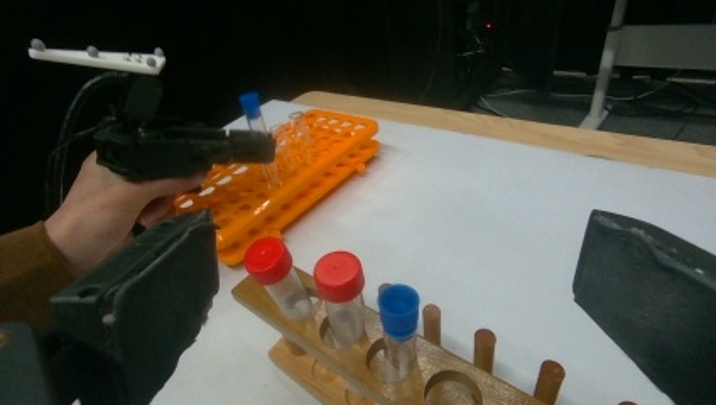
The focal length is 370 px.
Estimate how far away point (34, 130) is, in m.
0.883
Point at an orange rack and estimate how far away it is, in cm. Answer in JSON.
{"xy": [254, 208], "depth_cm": 35.0}
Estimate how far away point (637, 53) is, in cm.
135.9
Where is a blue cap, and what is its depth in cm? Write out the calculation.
Pixel: (399, 299)
Edges: (398, 284), (398, 340)
Apparent size = 340 - 284 = 56 px
Real size ≈ 2.1 cm
Depth = focal length · real size / apparent size = 370 · 2.1 / 56 = 13.9 cm
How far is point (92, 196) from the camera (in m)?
0.279
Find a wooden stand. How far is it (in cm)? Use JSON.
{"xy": [453, 383], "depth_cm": 15.8}
